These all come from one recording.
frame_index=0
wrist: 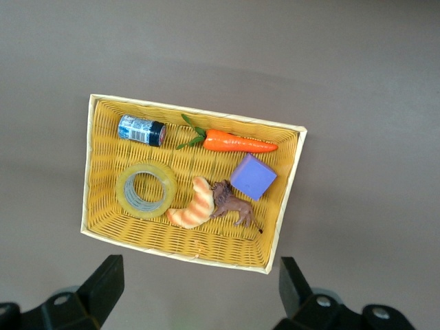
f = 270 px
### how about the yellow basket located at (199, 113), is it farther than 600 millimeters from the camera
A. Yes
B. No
B. No

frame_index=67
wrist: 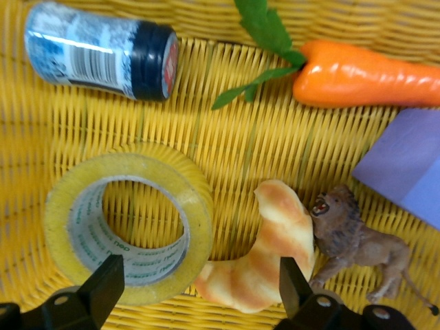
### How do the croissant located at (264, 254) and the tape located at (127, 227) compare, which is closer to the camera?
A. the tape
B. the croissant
B. the croissant

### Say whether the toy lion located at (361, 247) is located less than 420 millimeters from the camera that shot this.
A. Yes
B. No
A. Yes

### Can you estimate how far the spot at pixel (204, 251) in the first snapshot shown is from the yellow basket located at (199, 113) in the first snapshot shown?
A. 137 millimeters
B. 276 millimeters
B. 276 millimeters

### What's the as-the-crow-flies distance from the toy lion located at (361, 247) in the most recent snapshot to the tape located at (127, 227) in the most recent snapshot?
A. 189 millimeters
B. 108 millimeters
A. 189 millimeters

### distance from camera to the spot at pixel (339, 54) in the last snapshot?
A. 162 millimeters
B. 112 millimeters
A. 162 millimeters

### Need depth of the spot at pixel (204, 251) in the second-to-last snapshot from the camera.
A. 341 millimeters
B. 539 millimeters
B. 539 millimeters

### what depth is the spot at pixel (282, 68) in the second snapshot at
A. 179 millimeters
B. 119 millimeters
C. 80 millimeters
A. 179 millimeters

